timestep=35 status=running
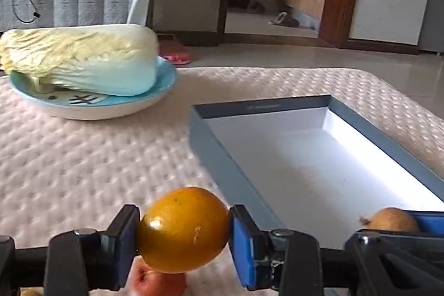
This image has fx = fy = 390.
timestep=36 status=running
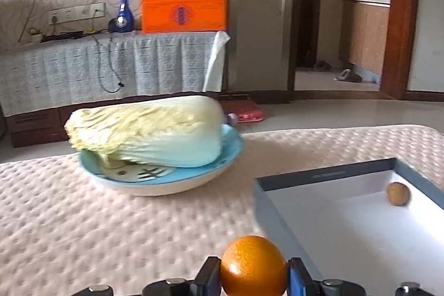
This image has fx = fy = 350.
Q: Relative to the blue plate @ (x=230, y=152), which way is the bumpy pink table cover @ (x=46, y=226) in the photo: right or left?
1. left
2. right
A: 1
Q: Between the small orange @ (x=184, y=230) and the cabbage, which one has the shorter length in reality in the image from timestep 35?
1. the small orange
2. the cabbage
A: 1
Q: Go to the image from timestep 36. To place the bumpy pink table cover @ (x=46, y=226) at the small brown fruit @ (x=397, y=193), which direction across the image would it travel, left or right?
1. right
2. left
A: 1
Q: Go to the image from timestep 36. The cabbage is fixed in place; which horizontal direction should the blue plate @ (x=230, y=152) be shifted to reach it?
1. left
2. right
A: 1
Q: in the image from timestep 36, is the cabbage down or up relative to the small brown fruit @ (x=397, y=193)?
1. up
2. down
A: 1
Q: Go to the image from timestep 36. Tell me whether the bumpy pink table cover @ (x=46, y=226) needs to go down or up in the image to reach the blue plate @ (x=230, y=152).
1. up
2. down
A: 1
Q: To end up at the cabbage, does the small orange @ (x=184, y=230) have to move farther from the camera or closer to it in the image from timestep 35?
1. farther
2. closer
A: 1
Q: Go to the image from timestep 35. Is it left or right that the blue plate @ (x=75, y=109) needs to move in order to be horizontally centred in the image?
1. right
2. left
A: 1
